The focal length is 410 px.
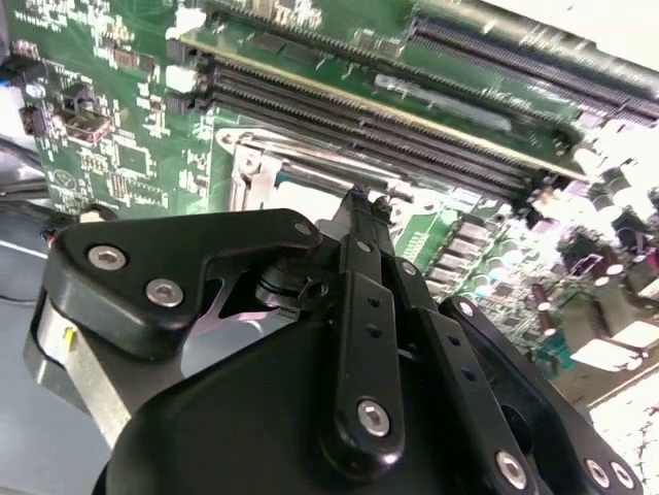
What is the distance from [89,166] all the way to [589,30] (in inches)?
8.43

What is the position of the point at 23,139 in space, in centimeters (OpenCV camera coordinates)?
(-16.8, -5.8, 22.2)

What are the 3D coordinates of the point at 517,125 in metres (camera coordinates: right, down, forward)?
(0.065, -0.041, 0.139)

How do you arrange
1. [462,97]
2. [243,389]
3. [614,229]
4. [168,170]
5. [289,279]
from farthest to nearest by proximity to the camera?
[168,170], [614,229], [462,97], [289,279], [243,389]

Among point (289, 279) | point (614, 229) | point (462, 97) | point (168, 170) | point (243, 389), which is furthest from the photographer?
point (168, 170)

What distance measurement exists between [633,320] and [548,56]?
0.12m

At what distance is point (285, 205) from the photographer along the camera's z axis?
0.623ft

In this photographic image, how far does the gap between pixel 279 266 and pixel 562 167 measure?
3.67 inches

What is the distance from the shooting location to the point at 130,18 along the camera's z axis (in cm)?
15.1

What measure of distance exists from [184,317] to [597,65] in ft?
0.48

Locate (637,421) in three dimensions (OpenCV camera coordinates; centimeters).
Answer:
(13.8, 7.8, 17.9)

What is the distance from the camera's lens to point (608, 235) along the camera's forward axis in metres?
0.18

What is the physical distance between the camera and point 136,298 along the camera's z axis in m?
0.07

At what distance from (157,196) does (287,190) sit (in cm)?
7.6

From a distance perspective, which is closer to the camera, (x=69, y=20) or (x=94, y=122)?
(x=69, y=20)

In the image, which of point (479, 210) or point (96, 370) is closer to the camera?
point (96, 370)

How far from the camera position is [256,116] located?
0.17 m

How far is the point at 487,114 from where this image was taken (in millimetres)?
138

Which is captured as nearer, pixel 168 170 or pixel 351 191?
pixel 351 191

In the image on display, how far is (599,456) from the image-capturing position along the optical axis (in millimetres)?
81

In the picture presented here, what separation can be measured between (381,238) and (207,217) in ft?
0.20

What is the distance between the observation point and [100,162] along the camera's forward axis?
0.20 metres

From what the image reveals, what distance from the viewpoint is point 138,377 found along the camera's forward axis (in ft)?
0.22
